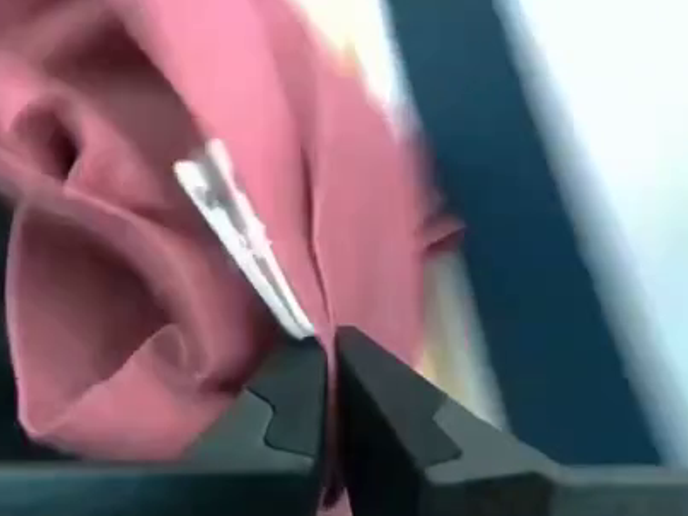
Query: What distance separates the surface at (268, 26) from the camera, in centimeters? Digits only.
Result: 12.5
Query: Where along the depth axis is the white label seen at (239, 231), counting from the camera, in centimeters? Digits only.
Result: 9.5
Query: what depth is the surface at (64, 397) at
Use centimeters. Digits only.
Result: 9.3
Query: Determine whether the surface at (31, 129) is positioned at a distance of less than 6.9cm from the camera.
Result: No
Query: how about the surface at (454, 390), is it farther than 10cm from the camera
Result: Yes
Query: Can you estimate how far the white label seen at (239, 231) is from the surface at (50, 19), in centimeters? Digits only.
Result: 6.1
